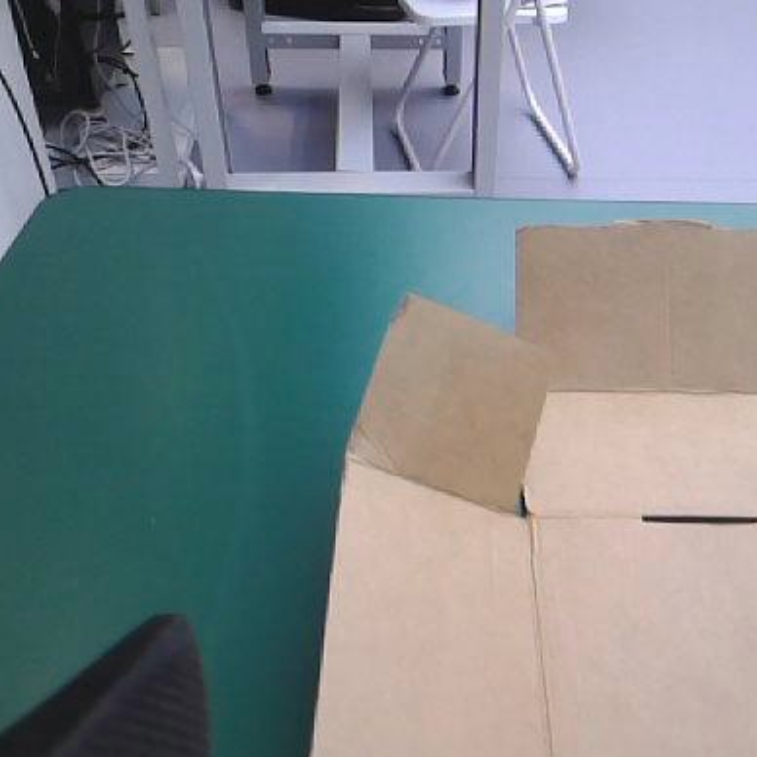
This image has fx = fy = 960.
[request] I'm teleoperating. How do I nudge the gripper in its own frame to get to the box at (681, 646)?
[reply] 3.7 inches right / 7.1 inches down / 10.8 inches forward
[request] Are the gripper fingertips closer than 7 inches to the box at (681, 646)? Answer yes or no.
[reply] no
